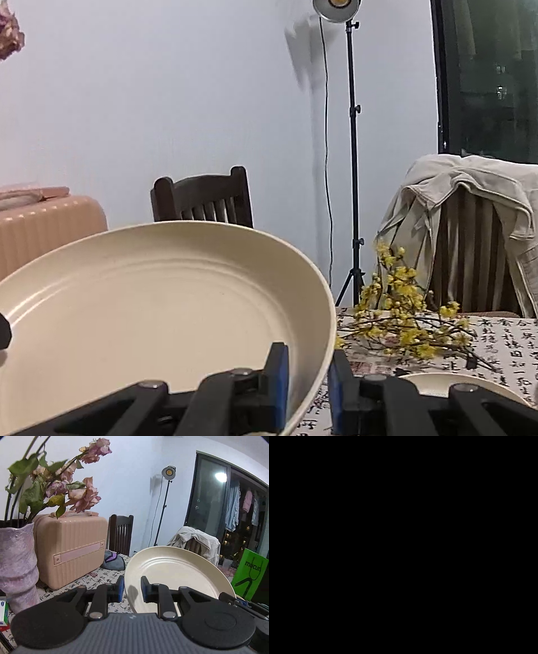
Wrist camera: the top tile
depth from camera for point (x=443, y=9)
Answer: About 1768 millimeters
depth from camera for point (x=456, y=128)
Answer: About 1859 millimeters
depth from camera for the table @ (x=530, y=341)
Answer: About 521 millimeters
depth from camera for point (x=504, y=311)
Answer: About 1150 millimeters
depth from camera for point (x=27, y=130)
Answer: About 632 millimeters
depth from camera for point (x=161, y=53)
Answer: About 965 millimeters
